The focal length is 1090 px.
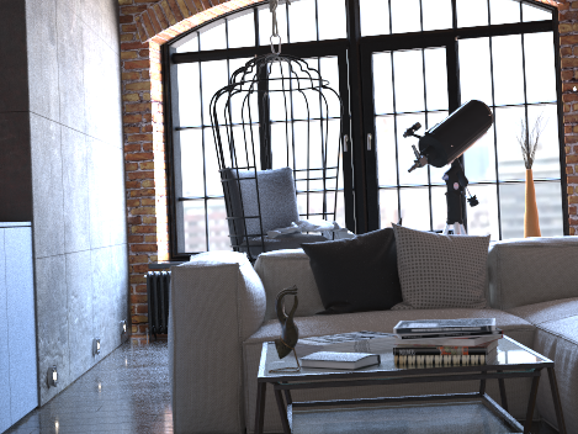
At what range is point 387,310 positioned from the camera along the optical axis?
461 cm

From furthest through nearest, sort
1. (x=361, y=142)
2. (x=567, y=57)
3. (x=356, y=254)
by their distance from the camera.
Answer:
(x=361, y=142)
(x=567, y=57)
(x=356, y=254)

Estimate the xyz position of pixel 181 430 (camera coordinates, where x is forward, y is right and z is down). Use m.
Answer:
(4.10, -0.40, 0.79)

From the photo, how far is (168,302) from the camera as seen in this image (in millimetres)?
7573

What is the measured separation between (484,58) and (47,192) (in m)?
40.8

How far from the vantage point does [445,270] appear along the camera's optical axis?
4577mm

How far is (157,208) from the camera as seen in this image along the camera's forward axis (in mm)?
7896

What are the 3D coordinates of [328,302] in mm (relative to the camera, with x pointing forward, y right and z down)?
(4631, 168, 361)

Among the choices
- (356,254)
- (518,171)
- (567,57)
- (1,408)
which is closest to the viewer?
(1,408)

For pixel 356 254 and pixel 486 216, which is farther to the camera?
pixel 486 216

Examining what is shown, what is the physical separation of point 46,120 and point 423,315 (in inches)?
85.0

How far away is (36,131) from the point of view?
201 inches

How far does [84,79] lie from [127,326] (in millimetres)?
2048

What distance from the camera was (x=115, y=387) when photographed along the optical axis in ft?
18.1

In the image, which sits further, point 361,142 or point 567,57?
point 361,142

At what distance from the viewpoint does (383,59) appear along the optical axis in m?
45.3

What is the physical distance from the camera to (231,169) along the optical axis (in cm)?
592

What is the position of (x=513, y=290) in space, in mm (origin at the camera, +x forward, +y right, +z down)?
(4814, 993, 324)

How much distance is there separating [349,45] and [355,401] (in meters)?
4.60

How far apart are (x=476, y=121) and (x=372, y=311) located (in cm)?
219

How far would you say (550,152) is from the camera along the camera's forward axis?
4394cm

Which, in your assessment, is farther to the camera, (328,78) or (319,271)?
(328,78)

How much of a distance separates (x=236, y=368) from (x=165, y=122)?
13.8ft
